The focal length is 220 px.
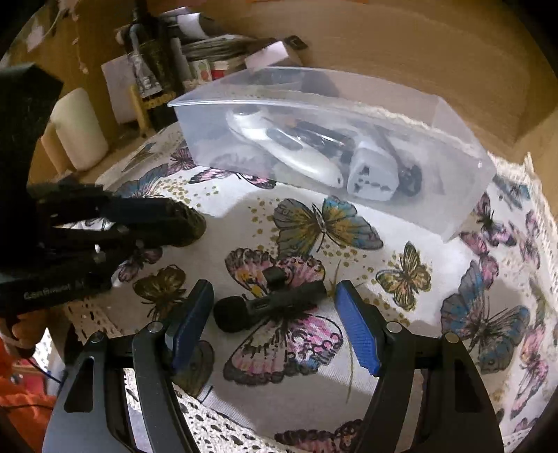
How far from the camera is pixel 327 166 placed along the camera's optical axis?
0.471 feet

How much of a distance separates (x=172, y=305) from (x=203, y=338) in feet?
0.099

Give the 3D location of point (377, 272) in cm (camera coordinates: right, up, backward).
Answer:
(6.5, -2.6, -12.1)

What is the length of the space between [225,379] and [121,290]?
0.320 ft

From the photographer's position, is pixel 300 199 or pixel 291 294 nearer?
pixel 291 294

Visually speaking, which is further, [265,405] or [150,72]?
[150,72]

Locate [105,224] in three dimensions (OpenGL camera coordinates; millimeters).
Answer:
(-165, 7, -163)

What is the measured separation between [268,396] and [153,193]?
19.4 cm

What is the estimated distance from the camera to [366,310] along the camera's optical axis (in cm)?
8.3

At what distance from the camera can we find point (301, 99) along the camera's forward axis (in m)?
0.269

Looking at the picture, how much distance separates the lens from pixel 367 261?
0.127 meters

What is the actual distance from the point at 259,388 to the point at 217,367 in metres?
0.025

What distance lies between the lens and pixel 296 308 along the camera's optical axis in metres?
0.114

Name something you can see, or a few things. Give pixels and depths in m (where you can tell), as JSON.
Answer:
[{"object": "butterfly tablecloth", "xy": [348, 251], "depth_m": 0.133}, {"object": "clear plastic box", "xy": [467, 195]}, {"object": "white adapter", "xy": [372, 174], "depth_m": 0.130}]

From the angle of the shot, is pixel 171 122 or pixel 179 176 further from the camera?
pixel 171 122

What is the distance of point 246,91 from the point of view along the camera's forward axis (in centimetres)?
24.8

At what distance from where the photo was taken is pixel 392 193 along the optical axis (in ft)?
0.438

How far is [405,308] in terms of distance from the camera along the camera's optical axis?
10.5cm
